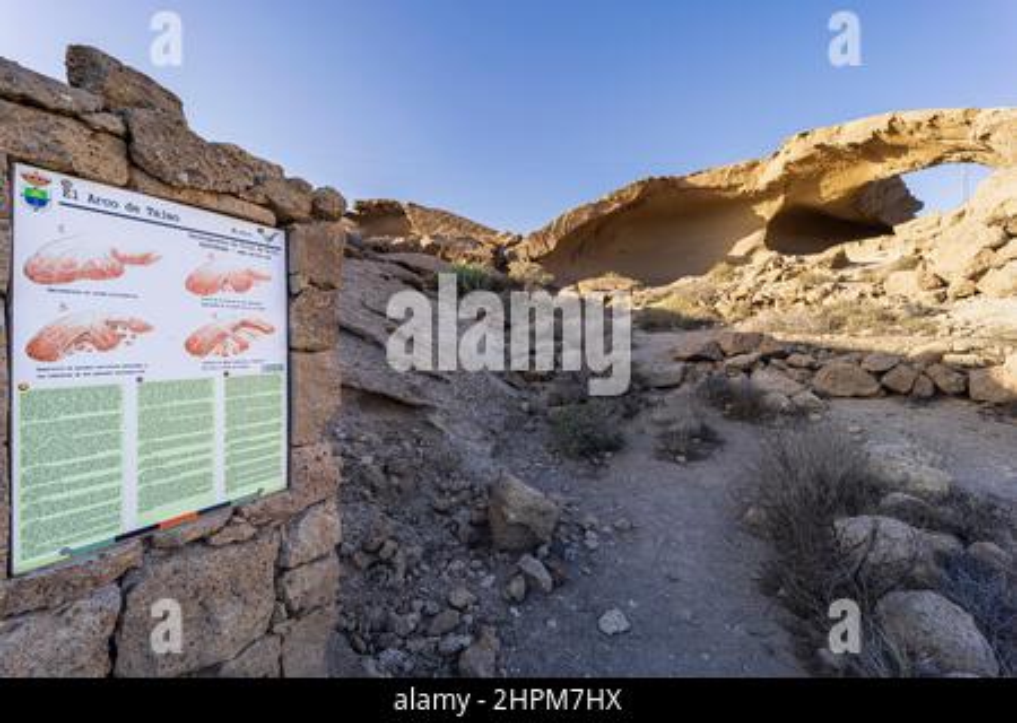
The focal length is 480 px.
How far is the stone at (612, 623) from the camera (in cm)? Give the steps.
Edges: (597, 622), (630, 622)
Physical span ≈ 19.1 cm
Span in the image = 630 - 597 = 33 px
Distance from the camera = focal length * physical span / span in the image = 480 * 19.1 / 33 = 277.8 cm
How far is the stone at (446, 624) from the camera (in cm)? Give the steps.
Edges: (427, 632), (461, 614)
Physical span ≈ 21.5 cm
Span in the image = sqrt((461 - 427)^2 + (632 - 614)^2) = 38 px
Distance from the camera = focal length * physical span / span in the image = 480 * 21.5 / 38 = 271.6 cm
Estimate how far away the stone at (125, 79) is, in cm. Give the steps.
Edges: (64, 57), (186, 122)
Physical span ≈ 44.3 cm
Span in the image = sqrt((186 - 64)^2 + (122 - 57)^2) = 138 px
Distance from the camera = focal length * physical span / span in the image = 480 * 44.3 / 138 = 154.1 cm
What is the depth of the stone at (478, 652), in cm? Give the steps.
Edges: (485, 626), (485, 677)
Physical span ≈ 26.2 cm
Span in the image = 677 - 626 = 51 px
Distance from the camera = focal length * physical span / span in the image = 480 * 26.2 / 51 = 246.6 cm
